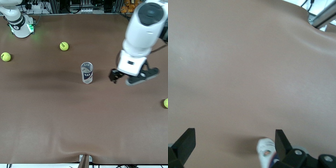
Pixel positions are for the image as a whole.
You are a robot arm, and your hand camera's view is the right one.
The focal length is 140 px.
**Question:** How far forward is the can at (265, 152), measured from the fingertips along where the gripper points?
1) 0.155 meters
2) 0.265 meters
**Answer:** 2) 0.265 meters

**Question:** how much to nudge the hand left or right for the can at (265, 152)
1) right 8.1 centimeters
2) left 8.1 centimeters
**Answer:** 1) right 8.1 centimeters

